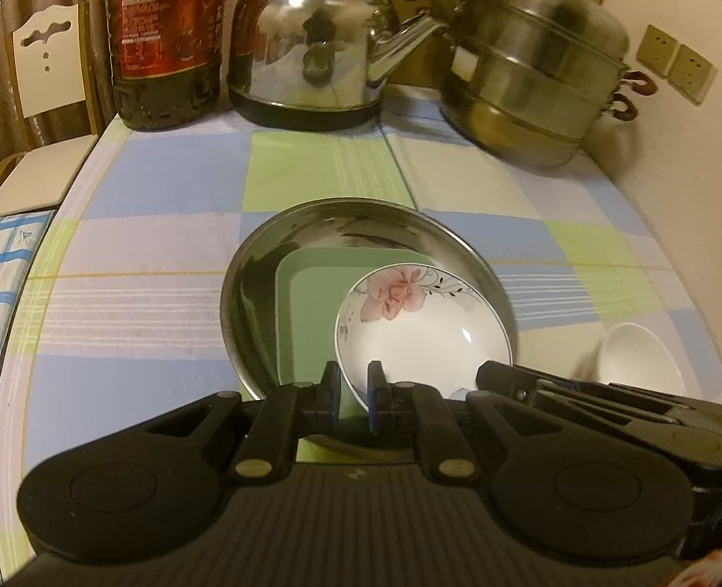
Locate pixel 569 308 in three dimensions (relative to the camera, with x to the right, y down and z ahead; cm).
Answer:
(21.1, 1.6, 30.6)

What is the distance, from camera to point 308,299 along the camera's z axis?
0.255m

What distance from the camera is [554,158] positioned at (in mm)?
427

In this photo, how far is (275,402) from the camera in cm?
9.3

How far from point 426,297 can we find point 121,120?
1.599ft

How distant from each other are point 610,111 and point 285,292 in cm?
54.4

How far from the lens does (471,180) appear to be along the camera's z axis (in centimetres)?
40.2

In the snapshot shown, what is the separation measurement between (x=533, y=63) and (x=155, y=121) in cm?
48.8

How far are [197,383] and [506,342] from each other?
0.646 feet

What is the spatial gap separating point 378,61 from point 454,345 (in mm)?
336

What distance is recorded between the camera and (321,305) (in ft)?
0.836

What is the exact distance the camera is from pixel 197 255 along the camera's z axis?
0.265 metres

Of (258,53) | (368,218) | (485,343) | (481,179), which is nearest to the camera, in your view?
(485,343)

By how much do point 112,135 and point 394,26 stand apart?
1.289ft

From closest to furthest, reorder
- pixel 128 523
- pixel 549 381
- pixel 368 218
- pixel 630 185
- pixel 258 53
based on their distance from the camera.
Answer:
pixel 128 523, pixel 549 381, pixel 368 218, pixel 258 53, pixel 630 185

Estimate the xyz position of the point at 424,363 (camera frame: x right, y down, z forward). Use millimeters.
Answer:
(36, 39, 191)

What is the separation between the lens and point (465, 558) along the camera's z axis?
1.50 inches

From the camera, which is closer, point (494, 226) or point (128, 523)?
point (128, 523)

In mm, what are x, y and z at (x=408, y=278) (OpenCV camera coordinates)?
(28, -9, 202)

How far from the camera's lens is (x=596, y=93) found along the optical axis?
337mm

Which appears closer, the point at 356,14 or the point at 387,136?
the point at 356,14

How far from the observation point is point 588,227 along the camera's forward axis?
0.403 m
